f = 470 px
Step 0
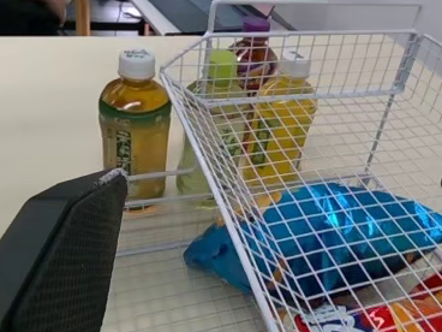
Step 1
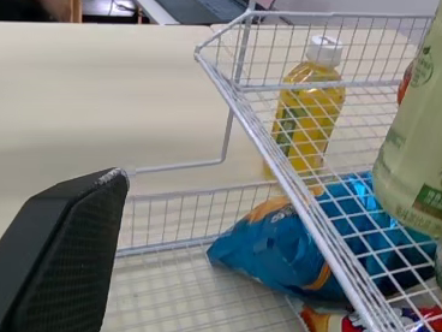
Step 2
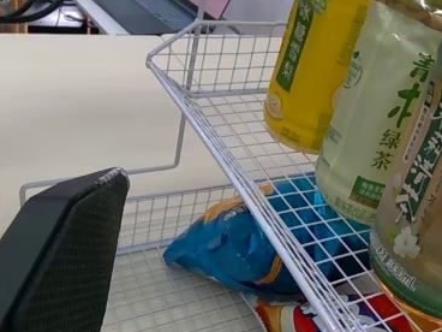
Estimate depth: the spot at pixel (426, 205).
~173 mm
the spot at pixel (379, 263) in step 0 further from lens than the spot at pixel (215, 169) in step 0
yes
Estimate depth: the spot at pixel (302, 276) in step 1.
~276 mm
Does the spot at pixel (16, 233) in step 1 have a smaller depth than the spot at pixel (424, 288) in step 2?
yes
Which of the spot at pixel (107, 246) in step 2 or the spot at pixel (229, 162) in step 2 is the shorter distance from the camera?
the spot at pixel (107, 246) in step 2
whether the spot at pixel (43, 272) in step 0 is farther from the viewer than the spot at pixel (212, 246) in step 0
no
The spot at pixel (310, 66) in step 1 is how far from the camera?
~391 mm
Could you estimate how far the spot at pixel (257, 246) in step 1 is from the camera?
~268 mm
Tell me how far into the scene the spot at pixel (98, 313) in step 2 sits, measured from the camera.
~87 mm
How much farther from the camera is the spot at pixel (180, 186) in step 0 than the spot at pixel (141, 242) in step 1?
63 mm
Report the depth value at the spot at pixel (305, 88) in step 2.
~263 mm
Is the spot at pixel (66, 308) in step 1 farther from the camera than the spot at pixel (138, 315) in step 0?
no
